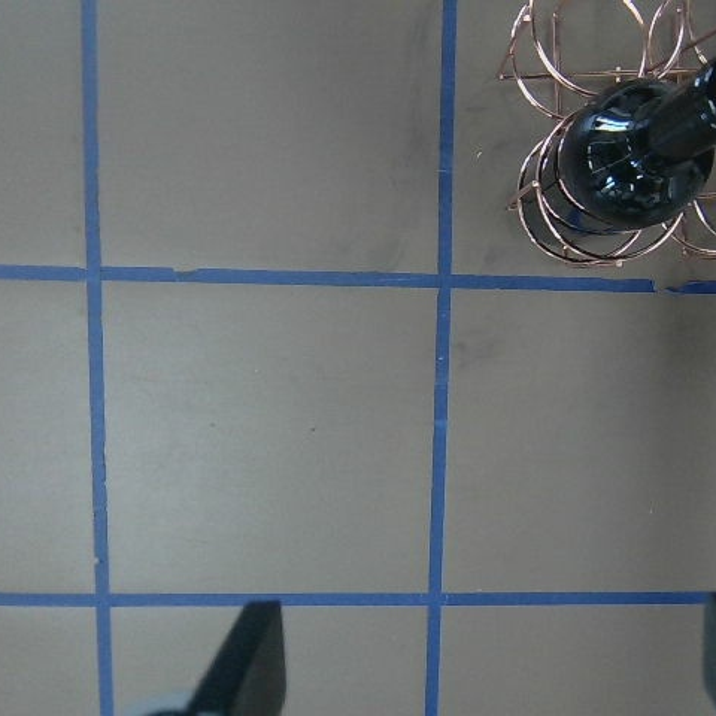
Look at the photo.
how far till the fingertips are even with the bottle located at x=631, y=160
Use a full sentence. Moving straight along its axis, the tool tip reaches the level of the bottle located at x=631, y=160 after 16.8 cm.
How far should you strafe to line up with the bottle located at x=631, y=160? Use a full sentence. I need to move sideways to line up with the bottle located at x=631, y=160, and the move is 7.6 cm right.
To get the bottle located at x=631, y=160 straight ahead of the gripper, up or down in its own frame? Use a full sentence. To aim directly at the bottle located at x=631, y=160, the end effector must shift, in its own frame, up.
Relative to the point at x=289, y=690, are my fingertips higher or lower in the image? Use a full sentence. In the image, the fingertips appear higher than the point at x=289, y=690.
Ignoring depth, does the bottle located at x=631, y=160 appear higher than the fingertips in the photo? Yes.
